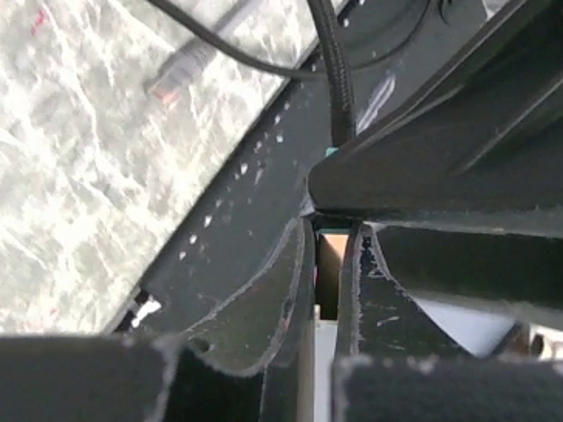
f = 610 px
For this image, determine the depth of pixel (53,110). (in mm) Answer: Around 296 millimetres.
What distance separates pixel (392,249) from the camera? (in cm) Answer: Around 16.8 centimetres.
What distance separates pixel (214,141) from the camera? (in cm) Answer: Around 36.1 centimetres.
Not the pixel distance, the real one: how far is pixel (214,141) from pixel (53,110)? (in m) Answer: Around 0.094 metres.
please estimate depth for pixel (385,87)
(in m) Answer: Around 0.438 metres.
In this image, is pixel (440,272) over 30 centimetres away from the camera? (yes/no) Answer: No.
